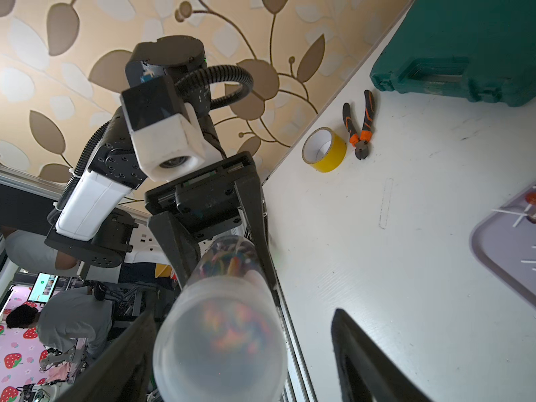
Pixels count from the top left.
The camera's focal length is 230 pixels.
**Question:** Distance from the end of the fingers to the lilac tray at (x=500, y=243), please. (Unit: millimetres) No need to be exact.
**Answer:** 369 mm

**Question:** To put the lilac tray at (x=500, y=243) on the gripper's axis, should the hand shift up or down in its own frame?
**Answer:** down

